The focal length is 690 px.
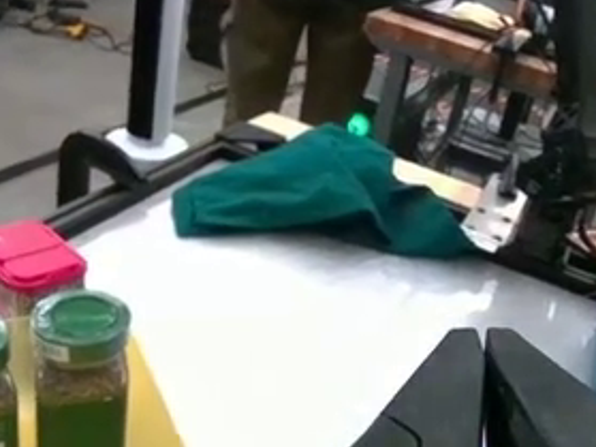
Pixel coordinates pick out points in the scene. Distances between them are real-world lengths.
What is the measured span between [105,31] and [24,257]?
3.857 meters

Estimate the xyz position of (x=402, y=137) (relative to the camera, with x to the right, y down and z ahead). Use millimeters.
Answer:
(326, -263, 2119)

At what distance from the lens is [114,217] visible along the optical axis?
0.672 metres

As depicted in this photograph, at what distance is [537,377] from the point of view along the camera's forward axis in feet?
0.264

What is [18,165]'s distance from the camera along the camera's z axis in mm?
2611

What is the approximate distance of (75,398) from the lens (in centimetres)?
35.8

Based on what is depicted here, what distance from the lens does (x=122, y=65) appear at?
3.727 m

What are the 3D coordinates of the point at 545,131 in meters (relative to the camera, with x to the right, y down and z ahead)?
(0.243, -0.091, 0.653)

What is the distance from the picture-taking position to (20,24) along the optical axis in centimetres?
395.7

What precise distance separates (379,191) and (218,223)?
16.0 cm

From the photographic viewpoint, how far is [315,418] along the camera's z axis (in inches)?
18.88

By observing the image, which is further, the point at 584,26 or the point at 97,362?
the point at 584,26

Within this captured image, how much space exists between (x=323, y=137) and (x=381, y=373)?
299 millimetres

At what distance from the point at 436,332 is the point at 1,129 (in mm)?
2600

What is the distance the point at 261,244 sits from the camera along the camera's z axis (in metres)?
0.670

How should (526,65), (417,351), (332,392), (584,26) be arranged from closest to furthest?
(332,392) → (417,351) → (584,26) → (526,65)

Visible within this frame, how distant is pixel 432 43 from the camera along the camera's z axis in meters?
1.754

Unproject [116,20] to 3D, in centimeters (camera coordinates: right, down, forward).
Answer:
(-100.2, -115.0, 420.0)

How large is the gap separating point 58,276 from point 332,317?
0.229 metres

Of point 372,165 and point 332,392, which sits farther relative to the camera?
point 372,165

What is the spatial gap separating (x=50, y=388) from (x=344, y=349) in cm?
24.9

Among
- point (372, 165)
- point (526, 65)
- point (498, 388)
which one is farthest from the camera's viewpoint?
point (526, 65)
